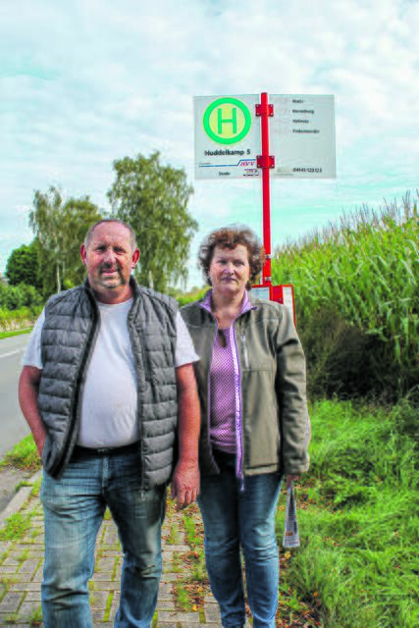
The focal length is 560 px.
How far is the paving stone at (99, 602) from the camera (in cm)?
291.8
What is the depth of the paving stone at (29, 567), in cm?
329.3
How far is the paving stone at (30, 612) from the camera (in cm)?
282.8
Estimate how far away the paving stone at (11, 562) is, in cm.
335.9
